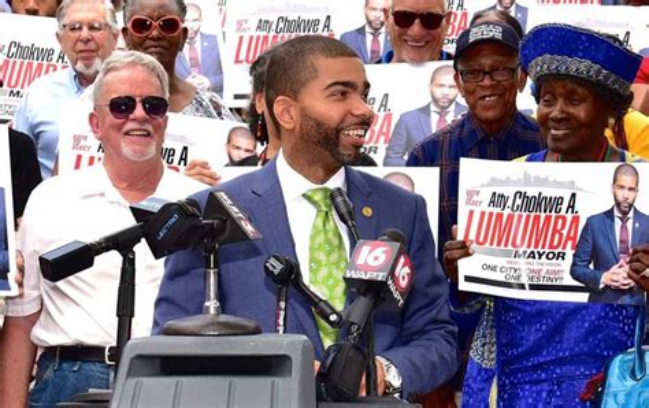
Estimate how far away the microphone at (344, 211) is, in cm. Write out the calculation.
Edges: (334, 188), (359, 239)
Actual size across the view ≈ 16.5 cm
Size in pixels = √((359 - 334)² + (239 - 188)²) = 57 px
Focal length ≈ 2540 px
Depth = focal length · actual size / size in pixels = 2540 · 16.5 / 57 = 735.3 cm
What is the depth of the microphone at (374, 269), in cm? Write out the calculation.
Edges: (390, 229), (390, 307)
Actual size across the view ≈ 20.1 cm
Size in pixels = 307 - 229 = 78 px
Depth = focal length · actual size / size in pixels = 2540 · 20.1 / 78 = 654.5 cm
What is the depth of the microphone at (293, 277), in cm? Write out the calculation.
Edges: (282, 256), (282, 333)
Actual size across the view ≈ 20.7 cm
Size in pixels = 333 - 256 = 77 px
Depth = focal length · actual size / size in pixels = 2540 · 20.7 / 77 = 682.8 cm
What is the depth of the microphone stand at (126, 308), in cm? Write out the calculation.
Edges: (123, 250), (118, 365)
Actual size across the view ≈ 31.6 cm
Size in pixels = √((123 - 118)² + (365 - 250)²) = 115 px
Depth = focal length · actual size / size in pixels = 2540 · 31.6 / 115 = 697.9 cm
